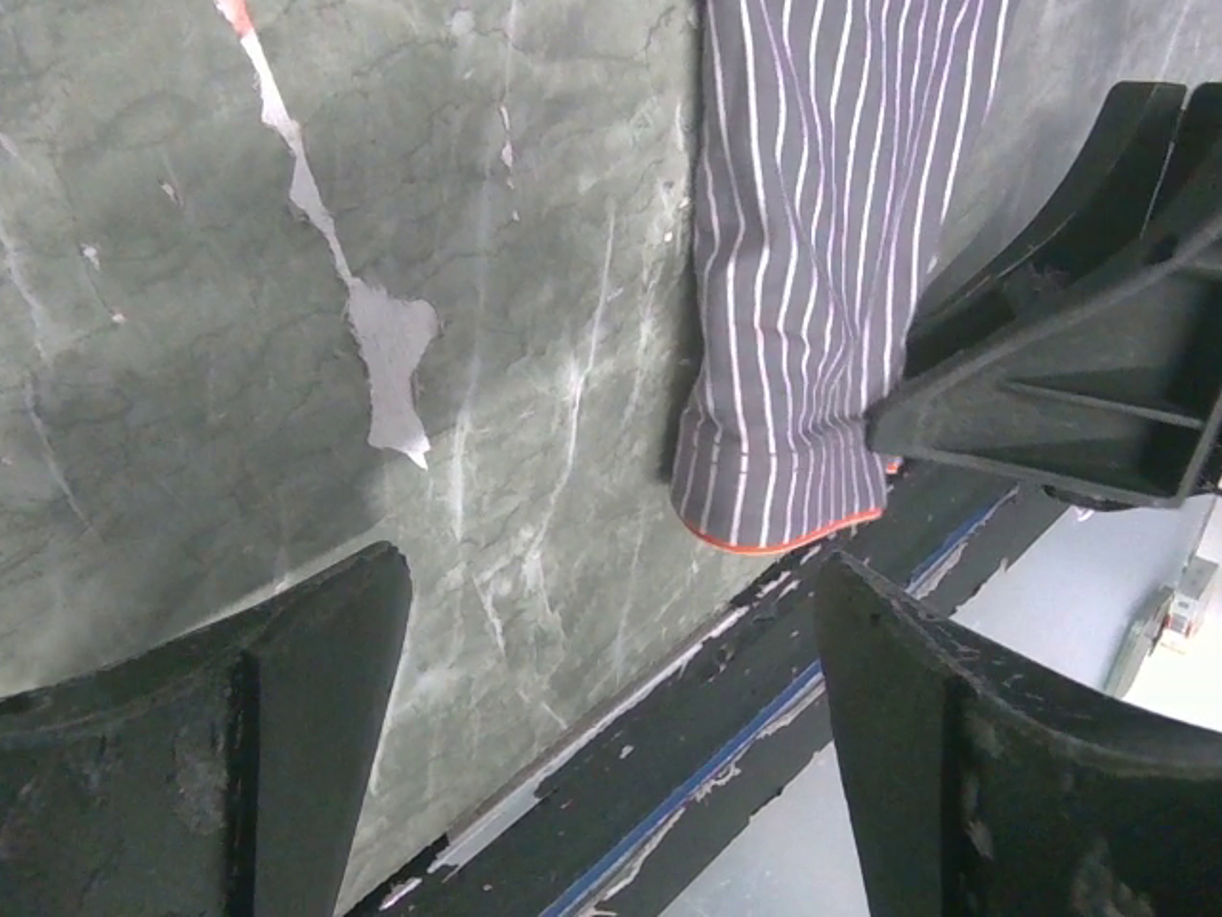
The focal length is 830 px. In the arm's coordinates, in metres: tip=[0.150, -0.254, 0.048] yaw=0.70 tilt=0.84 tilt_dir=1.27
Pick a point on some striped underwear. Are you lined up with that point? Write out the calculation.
Striped underwear: at (848, 85)
Where the gripper would land if it went straight down: (487, 483)
Offset right in the image ≈ 0.091 m
Offset up in the image ≈ 0.075 m
Image right, in the arm's axes = (cos(yaw), sin(yaw)) = (cos(0.70), sin(0.70)) = (0.765, 0.644)
Image up, in the arm's axes = (-sin(yaw), cos(yaw)) = (-0.644, 0.765)
Move = offset right × image right + offset up × image up = 0.091 × (0.765, 0.644) + 0.075 × (-0.644, 0.765) = (0.021, 0.116) m
Goal = tip + move = (0.150, -0.254) + (0.021, 0.116) = (0.171, -0.138) m
Distance to move = √(0.021² + 0.116²) = 0.118 m
Lined up (within 0.02 m)? 0.118 ≥ 0.02, so no
